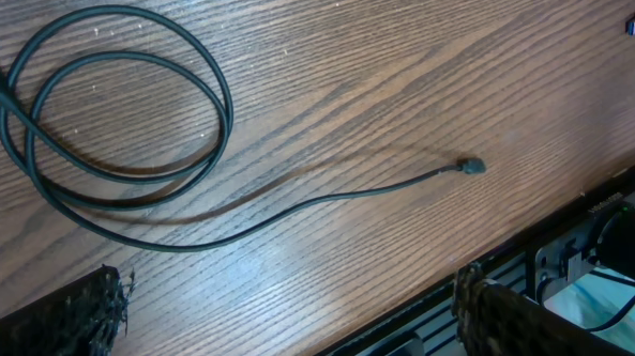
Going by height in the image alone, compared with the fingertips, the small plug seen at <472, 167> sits higher.
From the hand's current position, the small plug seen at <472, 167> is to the right.
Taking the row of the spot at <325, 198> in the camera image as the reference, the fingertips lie below it.
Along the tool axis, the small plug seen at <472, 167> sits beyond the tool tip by 18.0 centimetres.
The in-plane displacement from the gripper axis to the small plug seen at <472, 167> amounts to 14.4 centimetres right and 5.3 centimetres down.
